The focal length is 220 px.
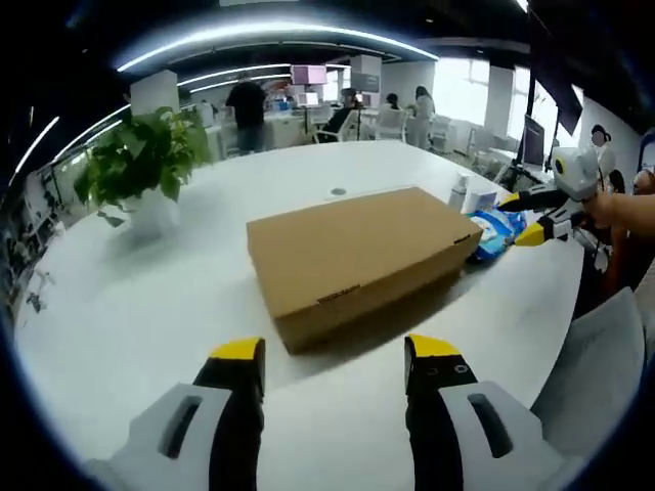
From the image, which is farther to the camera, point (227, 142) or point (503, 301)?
point (227, 142)

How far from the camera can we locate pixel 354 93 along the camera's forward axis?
2178 millimetres

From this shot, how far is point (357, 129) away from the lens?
3.685 m

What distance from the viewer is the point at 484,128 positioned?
133.75 inches

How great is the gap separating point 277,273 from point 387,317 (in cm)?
15.0

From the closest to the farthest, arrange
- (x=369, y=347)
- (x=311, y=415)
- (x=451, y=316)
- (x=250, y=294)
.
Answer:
(x=311, y=415) < (x=369, y=347) < (x=451, y=316) < (x=250, y=294)

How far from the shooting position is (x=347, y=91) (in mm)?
2134

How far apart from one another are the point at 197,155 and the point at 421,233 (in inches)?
19.96

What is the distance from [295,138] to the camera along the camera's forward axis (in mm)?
2801

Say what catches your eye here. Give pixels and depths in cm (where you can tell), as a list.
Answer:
- brown cardboard shoe box (360, 256): 22.2 cm
- potted green plant (142, 164)
- blue pack (497, 233): 35.4 cm
- table (153, 307)

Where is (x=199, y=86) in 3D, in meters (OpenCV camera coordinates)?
(-3.563, -4.097, 3.646)

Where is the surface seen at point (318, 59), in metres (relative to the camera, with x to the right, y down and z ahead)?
(-0.467, -5.080, 4.364)

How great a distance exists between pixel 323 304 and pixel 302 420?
0.127 metres

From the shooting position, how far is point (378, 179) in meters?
0.631

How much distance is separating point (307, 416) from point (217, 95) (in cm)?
643.1

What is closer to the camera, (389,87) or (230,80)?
(230,80)

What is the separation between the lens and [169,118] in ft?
1.022

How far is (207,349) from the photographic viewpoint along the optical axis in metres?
0.210
